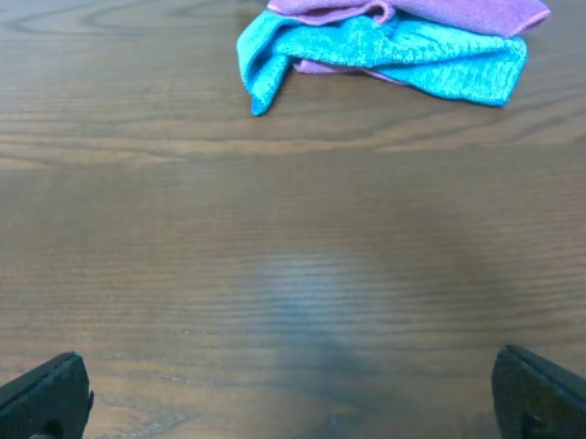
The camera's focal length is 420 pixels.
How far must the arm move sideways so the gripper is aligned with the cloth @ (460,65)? My estimate is 0.142 meters right.
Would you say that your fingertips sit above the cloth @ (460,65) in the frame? No.
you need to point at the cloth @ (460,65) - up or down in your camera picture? Shift up.
